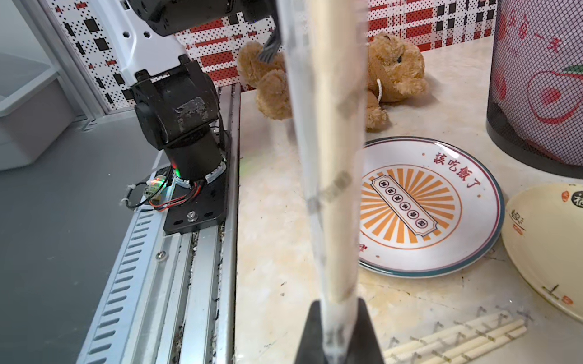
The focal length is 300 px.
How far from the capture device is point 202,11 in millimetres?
200

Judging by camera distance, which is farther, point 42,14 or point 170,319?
point 42,14

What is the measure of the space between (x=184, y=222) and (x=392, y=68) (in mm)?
367

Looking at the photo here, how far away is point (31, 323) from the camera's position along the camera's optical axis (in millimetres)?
344

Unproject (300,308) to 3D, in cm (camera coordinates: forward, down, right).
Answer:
(28.5, 10.5, 1.1)

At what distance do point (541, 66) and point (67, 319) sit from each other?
0.530m

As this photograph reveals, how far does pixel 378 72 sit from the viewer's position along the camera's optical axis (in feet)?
1.528

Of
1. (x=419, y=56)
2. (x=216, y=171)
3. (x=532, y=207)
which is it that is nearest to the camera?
(x=532, y=207)

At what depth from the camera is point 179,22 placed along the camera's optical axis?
0.201 m

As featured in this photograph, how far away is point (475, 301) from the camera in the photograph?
0.247 meters

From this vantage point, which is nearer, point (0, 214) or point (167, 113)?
point (167, 113)

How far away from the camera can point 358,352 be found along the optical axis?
77 mm

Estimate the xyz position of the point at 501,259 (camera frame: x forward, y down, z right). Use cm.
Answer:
(26.5, 6.8, 19.7)

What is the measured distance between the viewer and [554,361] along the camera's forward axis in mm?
205

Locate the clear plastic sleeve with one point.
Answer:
(294, 42)

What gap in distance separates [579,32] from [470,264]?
0.223 metres

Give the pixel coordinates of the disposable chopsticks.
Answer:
(332, 122)

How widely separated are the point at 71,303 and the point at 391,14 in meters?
0.715

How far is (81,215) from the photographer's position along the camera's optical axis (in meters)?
0.454
